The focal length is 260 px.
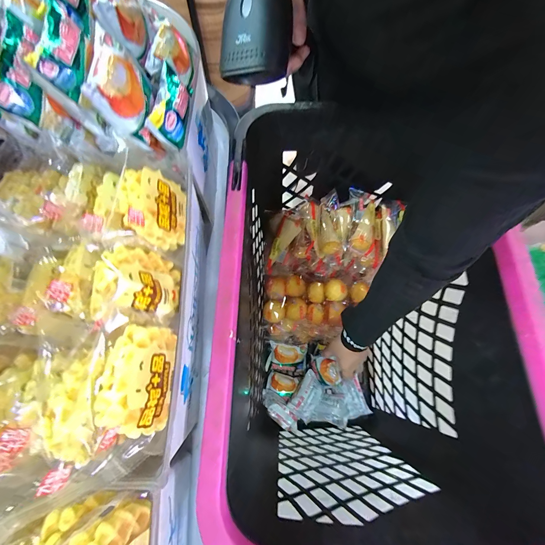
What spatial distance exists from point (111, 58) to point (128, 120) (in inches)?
2.26

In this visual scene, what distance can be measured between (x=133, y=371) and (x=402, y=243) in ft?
0.960

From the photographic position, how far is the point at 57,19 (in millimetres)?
242

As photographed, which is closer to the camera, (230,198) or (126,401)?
(126,401)

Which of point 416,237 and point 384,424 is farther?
point 384,424

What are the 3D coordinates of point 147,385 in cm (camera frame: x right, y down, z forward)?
(-9.2, 8.4, 19.5)

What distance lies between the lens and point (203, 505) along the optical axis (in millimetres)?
230

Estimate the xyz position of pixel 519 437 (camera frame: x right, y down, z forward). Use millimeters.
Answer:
(288, 191, 307)

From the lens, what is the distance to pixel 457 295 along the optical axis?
0.399 m

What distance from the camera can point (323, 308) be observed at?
22.93 inches

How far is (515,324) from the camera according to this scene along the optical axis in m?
0.315

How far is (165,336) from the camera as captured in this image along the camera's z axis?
222 millimetres

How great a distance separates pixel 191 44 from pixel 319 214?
1.097ft

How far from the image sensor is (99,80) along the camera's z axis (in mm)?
237

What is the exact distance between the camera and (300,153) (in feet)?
1.580

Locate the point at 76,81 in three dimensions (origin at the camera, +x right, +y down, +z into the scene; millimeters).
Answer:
(-182, -177, 245)

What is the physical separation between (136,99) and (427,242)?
1.083ft

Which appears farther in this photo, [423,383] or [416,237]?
[423,383]

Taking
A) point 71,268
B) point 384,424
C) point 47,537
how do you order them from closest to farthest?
1. point 47,537
2. point 71,268
3. point 384,424

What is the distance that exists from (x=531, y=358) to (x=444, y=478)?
0.677 feet

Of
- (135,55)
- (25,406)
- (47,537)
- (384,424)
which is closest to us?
(47,537)

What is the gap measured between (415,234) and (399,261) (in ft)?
0.146

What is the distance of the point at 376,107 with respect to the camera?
38.7 centimetres
